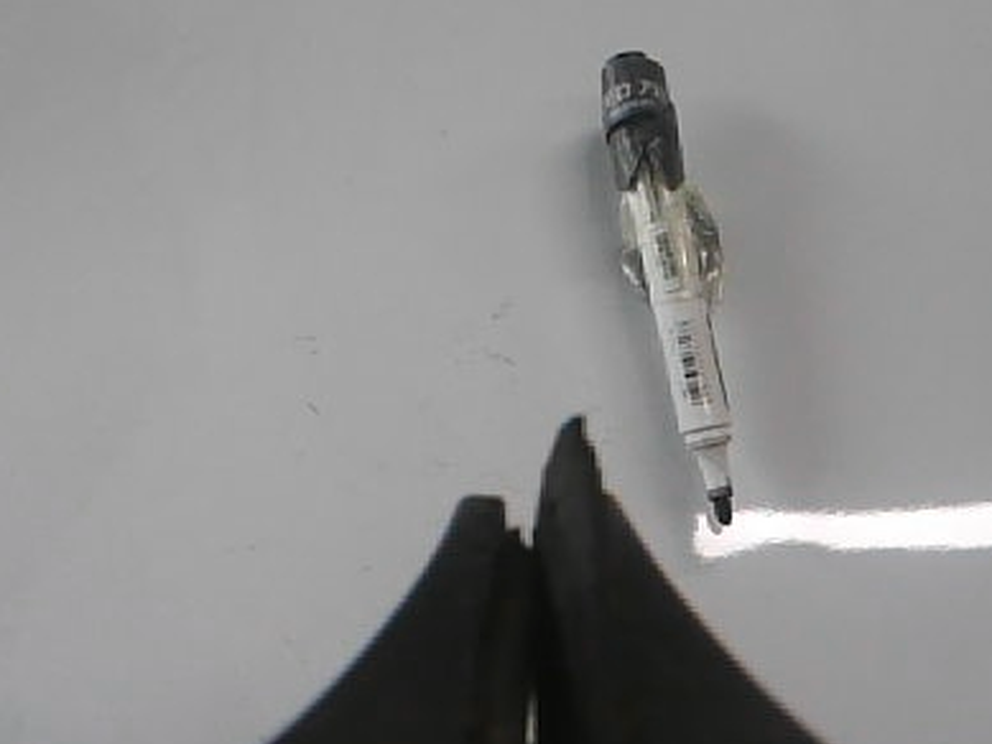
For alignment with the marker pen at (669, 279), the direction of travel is right.
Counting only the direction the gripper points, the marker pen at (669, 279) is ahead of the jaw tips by 231 mm.
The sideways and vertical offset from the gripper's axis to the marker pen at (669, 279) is 39 mm right and 44 mm down.
